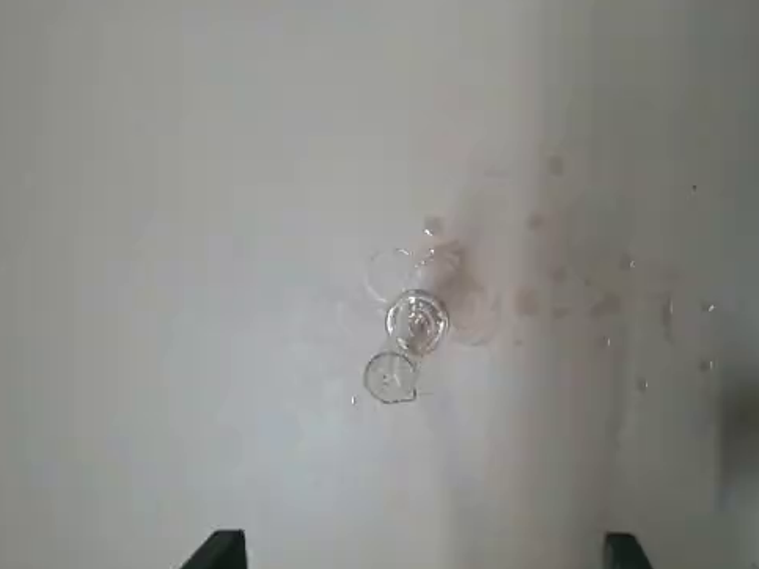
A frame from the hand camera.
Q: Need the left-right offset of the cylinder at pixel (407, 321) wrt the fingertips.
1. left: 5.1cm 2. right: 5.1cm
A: 1.
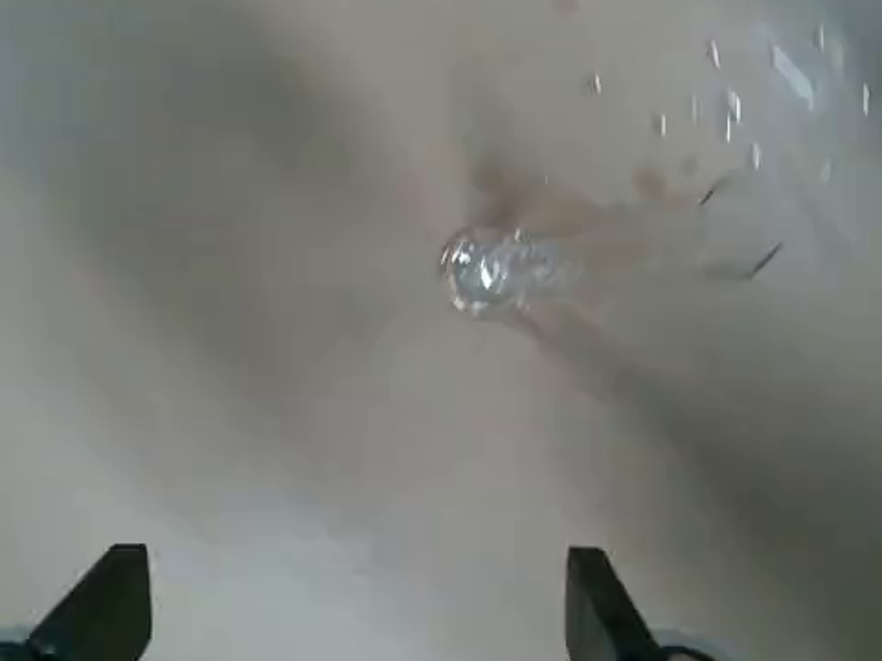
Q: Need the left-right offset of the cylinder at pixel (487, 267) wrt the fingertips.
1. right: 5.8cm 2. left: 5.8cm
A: 1.
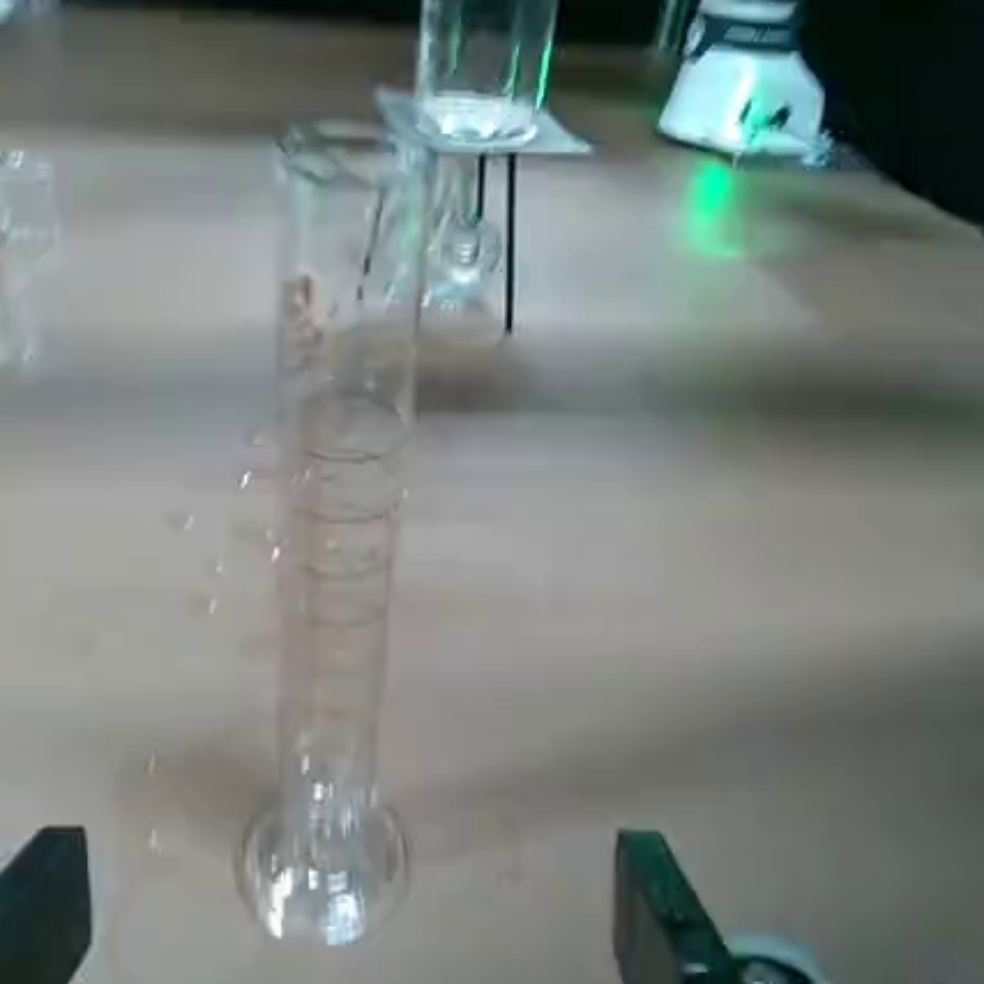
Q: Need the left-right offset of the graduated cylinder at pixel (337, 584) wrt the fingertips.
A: left: 1.4cm
